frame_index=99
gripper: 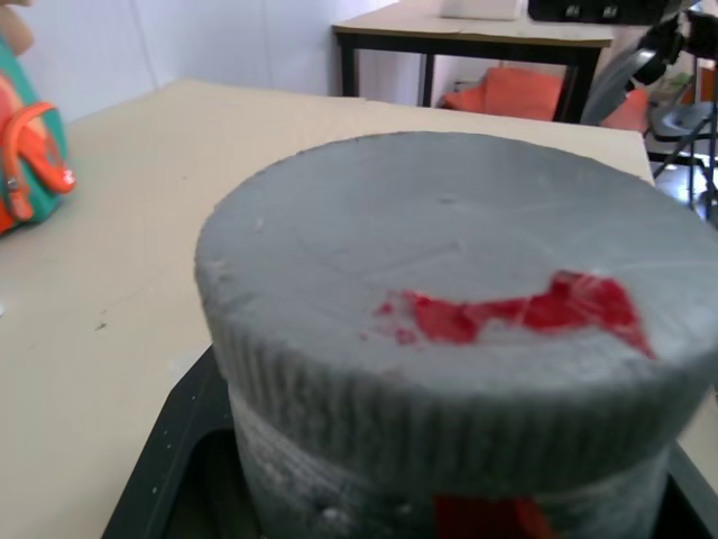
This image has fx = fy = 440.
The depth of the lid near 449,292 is 53 mm.
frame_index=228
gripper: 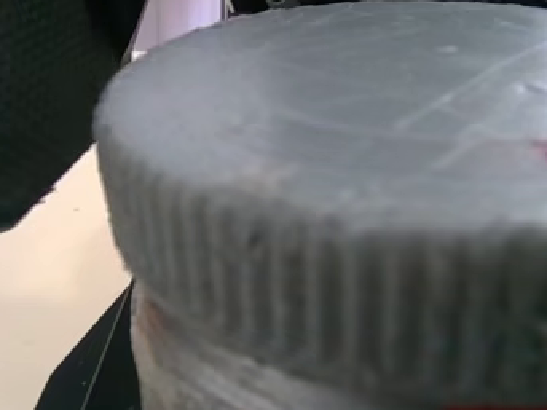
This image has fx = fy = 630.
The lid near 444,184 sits 49 mm from the camera.
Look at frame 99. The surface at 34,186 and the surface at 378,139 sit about 438 mm from each other.
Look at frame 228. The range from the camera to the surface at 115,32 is 84 mm.
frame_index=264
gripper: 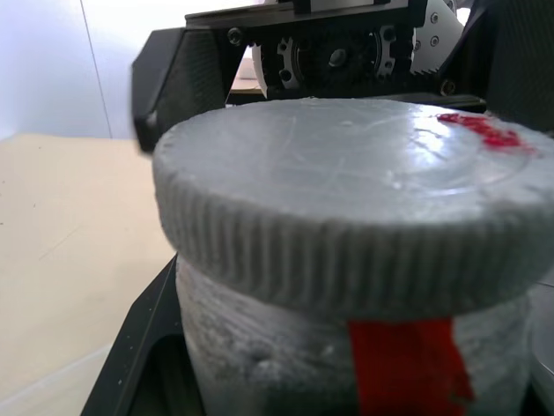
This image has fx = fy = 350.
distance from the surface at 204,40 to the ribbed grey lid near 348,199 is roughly 68 mm
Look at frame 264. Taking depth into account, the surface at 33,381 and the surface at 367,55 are 287 mm apart.
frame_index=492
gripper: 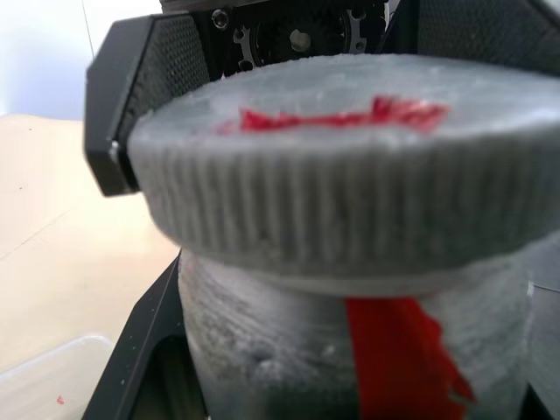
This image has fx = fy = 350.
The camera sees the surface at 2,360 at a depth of 230 mm.
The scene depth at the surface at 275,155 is 49 mm.
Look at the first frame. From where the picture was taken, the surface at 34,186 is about 392 mm away.
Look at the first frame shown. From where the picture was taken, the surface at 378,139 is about 74 mm away.
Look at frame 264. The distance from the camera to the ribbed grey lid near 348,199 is 53 mm.
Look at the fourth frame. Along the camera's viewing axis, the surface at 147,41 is 64 mm out.
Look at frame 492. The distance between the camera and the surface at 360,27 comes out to 107 mm.
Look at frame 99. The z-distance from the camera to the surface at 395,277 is 54 mm.
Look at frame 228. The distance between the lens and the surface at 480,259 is 46 mm.
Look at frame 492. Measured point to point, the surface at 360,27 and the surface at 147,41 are 70 mm apart.
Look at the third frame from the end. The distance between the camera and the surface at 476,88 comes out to 62 mm.
